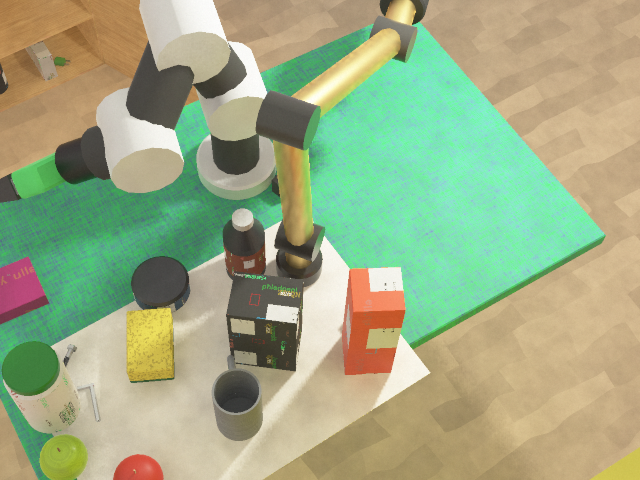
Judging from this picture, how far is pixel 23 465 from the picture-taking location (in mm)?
2118

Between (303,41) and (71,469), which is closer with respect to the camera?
(71,469)

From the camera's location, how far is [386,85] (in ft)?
5.500

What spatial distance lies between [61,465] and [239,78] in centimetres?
57.3

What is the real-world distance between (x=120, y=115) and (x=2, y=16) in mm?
1453

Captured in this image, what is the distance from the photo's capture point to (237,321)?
1277mm

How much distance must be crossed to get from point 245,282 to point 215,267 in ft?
0.653

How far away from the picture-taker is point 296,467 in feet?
7.004

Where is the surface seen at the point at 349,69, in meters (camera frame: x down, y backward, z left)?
(-0.215, -1.224, -0.037)

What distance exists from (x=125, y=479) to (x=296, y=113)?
532mm

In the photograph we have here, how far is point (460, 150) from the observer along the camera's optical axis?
161.0cm

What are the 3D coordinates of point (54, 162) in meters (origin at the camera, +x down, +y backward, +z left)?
(-0.107, -1.335, 0.366)

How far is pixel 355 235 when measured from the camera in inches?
59.77

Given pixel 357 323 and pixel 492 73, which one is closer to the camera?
pixel 357 323

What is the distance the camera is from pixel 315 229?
1382 millimetres

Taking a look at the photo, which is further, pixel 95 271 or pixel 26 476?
pixel 26 476

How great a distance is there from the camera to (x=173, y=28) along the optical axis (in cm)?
121.7
